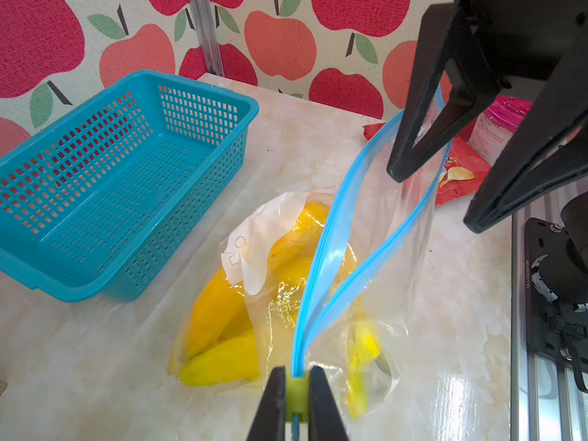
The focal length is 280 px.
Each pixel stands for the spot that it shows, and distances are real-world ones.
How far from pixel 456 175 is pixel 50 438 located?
610 mm

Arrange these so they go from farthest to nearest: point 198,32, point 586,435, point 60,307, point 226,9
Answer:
point 198,32 > point 226,9 > point 60,307 > point 586,435

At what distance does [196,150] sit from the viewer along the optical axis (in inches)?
21.15

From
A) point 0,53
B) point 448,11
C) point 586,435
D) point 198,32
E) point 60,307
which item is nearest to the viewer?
point 448,11

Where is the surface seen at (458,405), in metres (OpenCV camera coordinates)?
(0.176, 0.185, 0.297)

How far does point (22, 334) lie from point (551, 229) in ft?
2.40

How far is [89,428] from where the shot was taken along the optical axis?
291 mm

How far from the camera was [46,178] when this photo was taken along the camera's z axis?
414mm

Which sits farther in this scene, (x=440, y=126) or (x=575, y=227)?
(x=575, y=227)

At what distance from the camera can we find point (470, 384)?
1.009ft

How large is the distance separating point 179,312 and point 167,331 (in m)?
0.02

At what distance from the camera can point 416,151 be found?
0.14 meters

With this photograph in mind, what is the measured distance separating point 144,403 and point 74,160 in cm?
35.7

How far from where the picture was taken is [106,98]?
46.6 cm

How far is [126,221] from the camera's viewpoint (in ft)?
1.45

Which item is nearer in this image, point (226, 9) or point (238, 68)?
point (226, 9)

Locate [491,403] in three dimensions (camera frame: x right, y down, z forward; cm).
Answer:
(21.1, 18.3, 29.7)

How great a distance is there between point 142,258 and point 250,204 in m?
0.18

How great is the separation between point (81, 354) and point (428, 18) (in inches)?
17.42

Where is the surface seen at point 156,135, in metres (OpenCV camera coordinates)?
(-0.269, -0.157, 0.552)

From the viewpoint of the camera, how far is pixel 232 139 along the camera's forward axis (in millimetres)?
394

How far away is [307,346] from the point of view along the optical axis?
75mm

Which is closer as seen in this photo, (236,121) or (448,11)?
(448,11)
